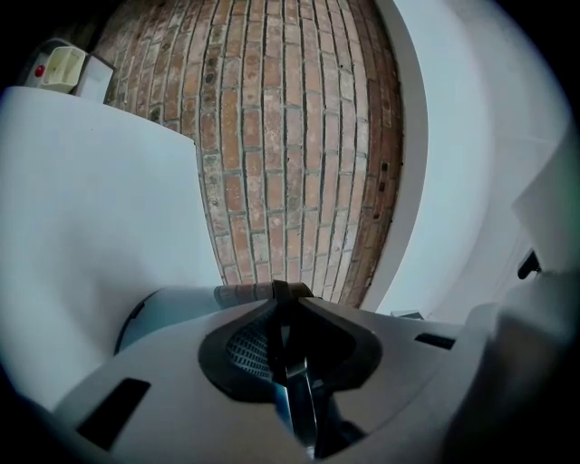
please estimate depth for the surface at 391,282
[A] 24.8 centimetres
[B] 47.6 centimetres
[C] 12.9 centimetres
[B]
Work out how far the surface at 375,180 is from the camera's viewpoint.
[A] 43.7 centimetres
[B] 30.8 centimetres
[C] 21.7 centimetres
[A]
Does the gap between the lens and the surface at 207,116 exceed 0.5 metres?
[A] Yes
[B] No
[B]
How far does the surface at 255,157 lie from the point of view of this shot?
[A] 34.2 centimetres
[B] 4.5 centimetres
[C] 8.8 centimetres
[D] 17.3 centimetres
[A]
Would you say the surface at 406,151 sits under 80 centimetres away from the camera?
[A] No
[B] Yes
[B]
